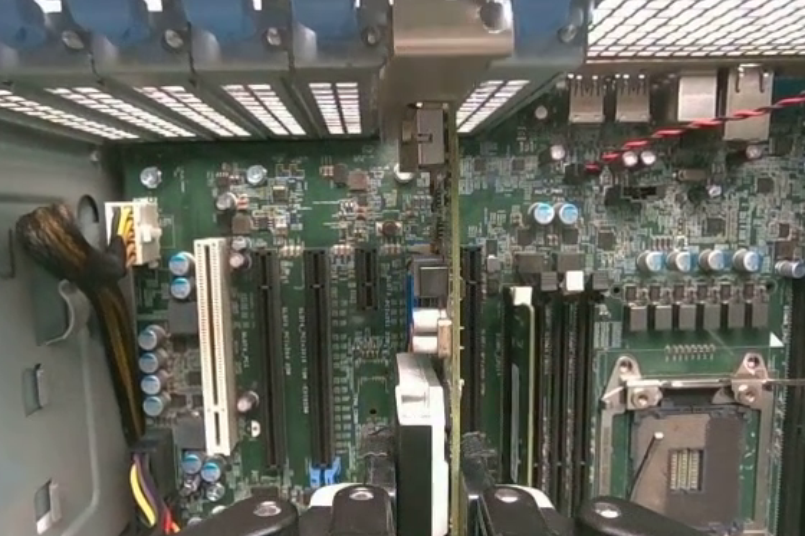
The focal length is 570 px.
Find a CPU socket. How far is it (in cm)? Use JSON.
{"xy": [683, 456], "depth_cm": 24.4}
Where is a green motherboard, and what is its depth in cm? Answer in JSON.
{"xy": [292, 203], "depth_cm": 22.8}
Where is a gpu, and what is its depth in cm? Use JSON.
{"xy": [421, 428], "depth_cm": 12.3}
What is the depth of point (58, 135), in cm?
18.9
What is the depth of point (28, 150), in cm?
17.3
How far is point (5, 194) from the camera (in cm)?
16.2
